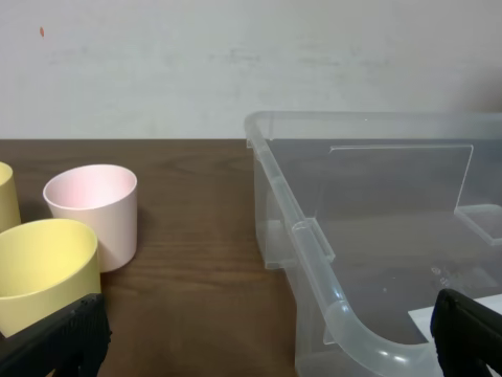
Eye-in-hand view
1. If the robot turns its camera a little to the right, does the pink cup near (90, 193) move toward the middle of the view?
no
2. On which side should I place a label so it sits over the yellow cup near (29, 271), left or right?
left
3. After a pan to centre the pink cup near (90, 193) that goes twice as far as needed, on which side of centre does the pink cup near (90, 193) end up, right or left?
right
